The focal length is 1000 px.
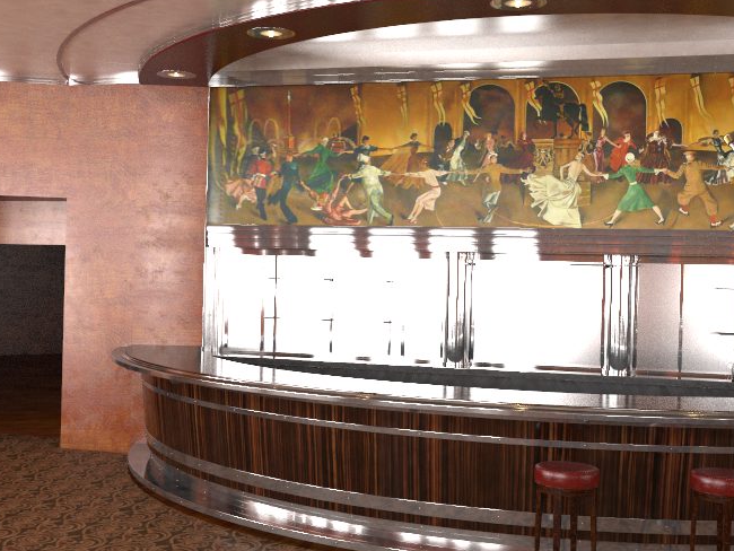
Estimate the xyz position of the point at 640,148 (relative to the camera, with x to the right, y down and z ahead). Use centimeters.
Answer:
(234, -109, 874)

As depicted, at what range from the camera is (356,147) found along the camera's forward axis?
931 cm

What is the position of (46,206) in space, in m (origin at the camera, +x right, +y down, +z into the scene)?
(-3.32, -0.72, 10.22)

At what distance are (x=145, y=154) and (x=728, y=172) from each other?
5246mm

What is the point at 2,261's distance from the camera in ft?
65.6

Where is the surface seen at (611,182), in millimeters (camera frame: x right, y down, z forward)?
(2106, -805, 8785)

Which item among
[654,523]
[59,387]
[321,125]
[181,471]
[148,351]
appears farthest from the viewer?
[59,387]

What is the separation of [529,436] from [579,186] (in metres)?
3.43

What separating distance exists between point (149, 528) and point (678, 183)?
518cm

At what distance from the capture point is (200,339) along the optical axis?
9.57m

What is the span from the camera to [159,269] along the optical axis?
31.3 feet

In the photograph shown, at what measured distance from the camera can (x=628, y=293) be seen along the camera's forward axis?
8.77m

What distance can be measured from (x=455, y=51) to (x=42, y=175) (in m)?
4.13

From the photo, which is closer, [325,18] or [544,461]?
[544,461]

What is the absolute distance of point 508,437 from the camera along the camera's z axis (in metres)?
6.04

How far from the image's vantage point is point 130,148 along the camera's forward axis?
9.52 meters

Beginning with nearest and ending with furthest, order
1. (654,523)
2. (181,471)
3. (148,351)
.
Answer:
1. (654,523)
2. (181,471)
3. (148,351)

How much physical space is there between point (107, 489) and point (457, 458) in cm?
323

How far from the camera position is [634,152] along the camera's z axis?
8.75 meters

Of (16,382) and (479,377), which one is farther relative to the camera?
(16,382)

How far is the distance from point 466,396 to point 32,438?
577cm

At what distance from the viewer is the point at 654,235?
8665mm

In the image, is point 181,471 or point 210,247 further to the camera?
point 210,247
